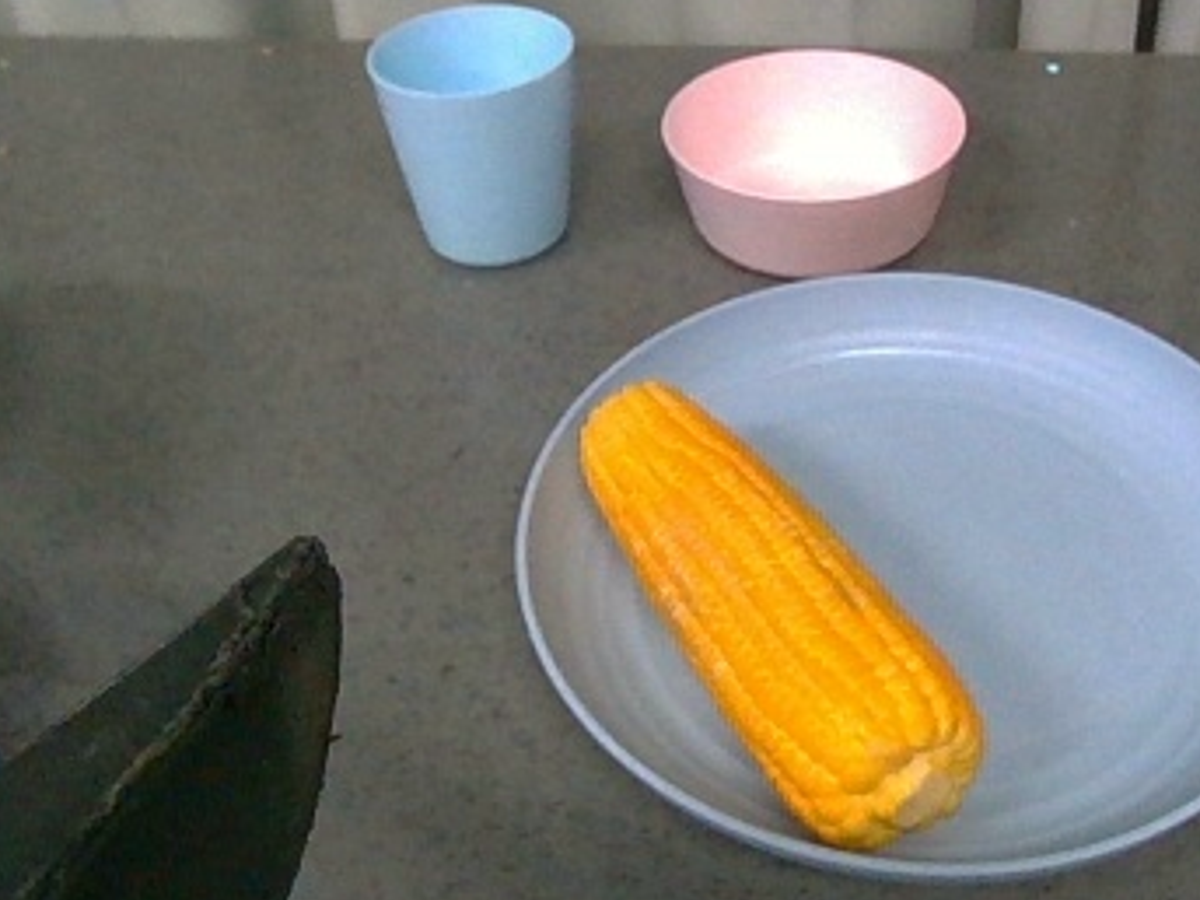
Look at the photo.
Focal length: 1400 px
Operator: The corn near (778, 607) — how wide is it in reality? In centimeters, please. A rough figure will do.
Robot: I'd put it at 5 cm.
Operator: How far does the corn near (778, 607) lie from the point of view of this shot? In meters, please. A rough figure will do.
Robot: Close to 0.34 m.
